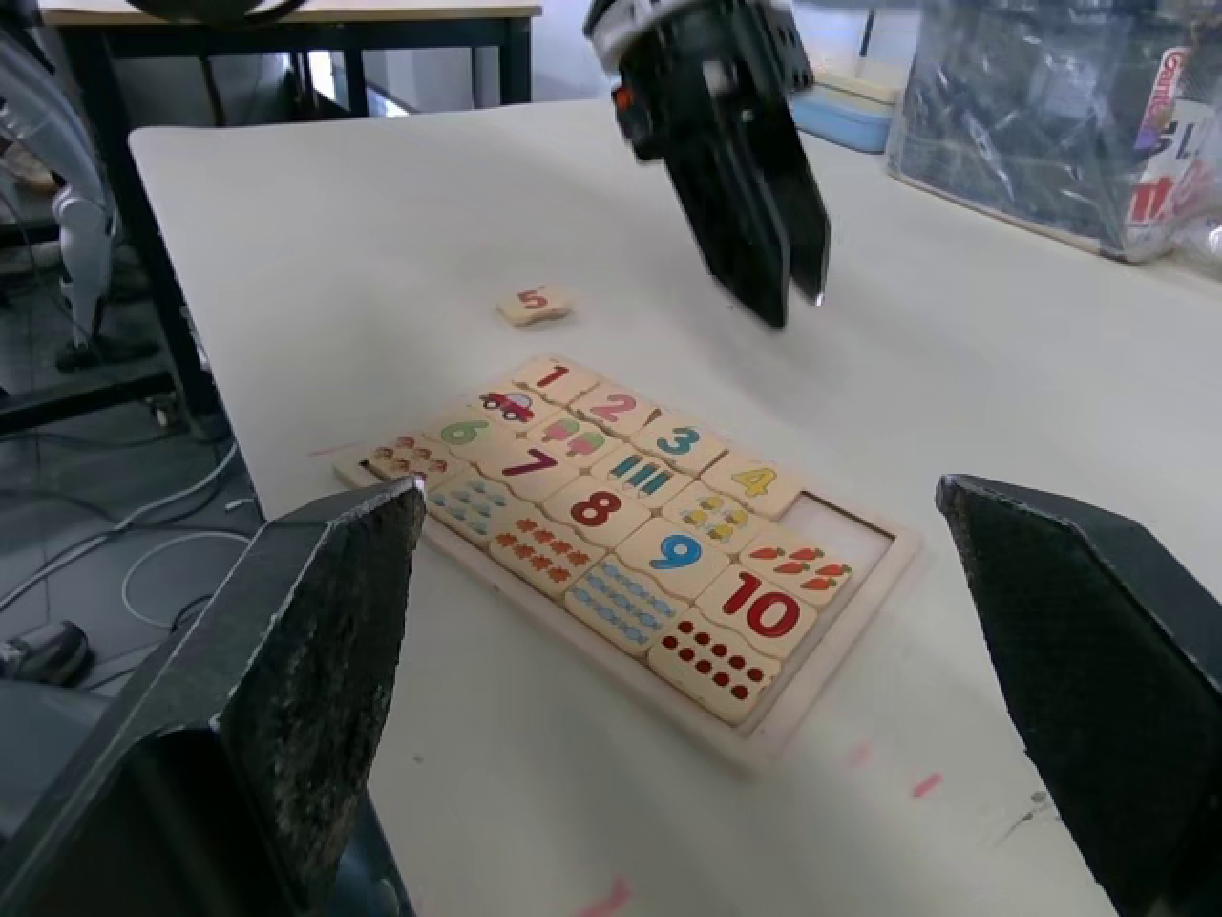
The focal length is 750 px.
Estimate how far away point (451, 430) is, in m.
0.325
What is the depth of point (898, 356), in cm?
40.2
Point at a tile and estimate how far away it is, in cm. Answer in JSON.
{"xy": [701, 658], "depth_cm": 24.0}
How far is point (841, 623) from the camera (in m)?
0.256
